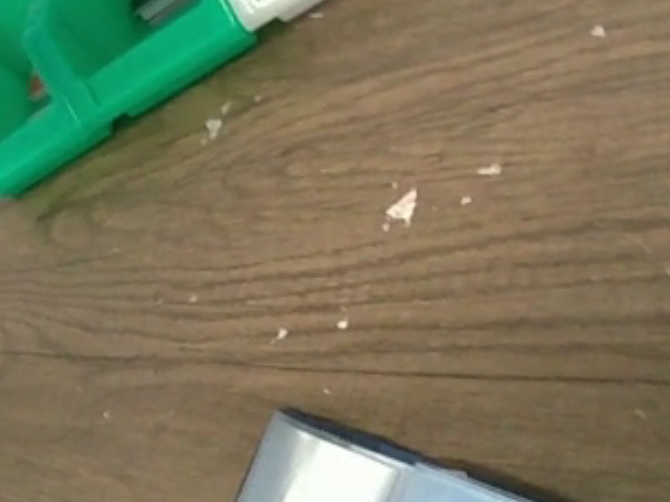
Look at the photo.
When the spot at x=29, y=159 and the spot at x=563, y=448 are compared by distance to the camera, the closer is the spot at x=563, y=448.
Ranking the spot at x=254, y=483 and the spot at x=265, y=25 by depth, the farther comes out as the spot at x=265, y=25.
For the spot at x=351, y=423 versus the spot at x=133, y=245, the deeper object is the spot at x=133, y=245.
